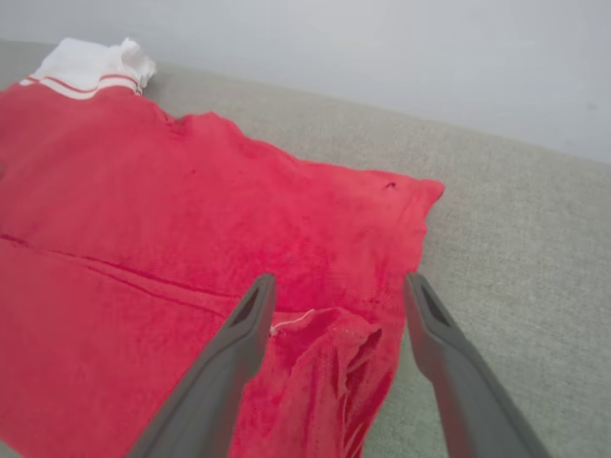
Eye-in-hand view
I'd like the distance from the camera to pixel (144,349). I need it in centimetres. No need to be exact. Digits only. 17
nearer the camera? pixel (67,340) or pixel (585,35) pixel (67,340)
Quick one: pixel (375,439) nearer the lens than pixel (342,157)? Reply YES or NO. YES.
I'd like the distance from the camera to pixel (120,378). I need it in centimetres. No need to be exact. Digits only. 16
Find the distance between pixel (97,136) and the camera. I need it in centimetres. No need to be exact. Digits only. 25
